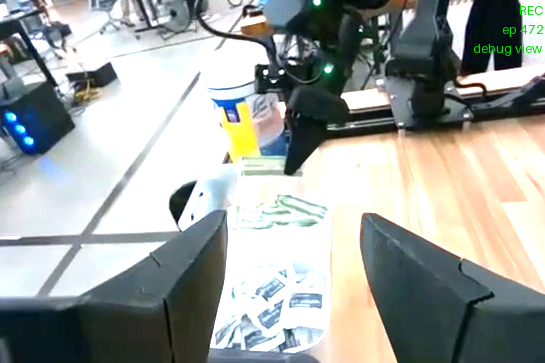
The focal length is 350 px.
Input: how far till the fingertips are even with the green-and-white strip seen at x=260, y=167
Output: approximately 407 mm
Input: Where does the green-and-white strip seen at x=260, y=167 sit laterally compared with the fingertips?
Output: 24 mm left
